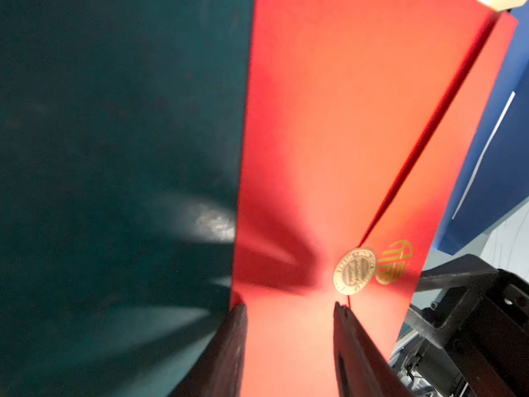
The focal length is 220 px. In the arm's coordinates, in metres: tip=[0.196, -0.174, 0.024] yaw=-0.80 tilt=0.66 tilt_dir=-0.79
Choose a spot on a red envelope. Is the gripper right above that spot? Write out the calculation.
Red envelope: pixel (358, 69)
Going straight down, the gripper lands at: (287, 311)
Offset right in the picture ≈ 0.030 m
Offset up in the picture ≈ 0.088 m
Picture right, in the arm's axes = (cos(yaw), sin(yaw)) = (cos(-0.80), sin(-0.80)) = (0.697, -0.717)
Picture up, in the arm's axes = (-sin(yaw), cos(yaw)) = (0.717, 0.697)
Move = offset right · picture right + offset up · picture up = 0.030 · (0.697, -0.717) + 0.088 · (0.717, 0.697) = (0.084, 0.040) m
Target = tip + move = (0.196, -0.174) + (0.084, 0.040) = (0.280, -0.134) m
Distance to move = √(0.084² + 0.040²) = 0.093 m
Lined up (within 0.02 m)? 0.093 ≥ 0.02, so no
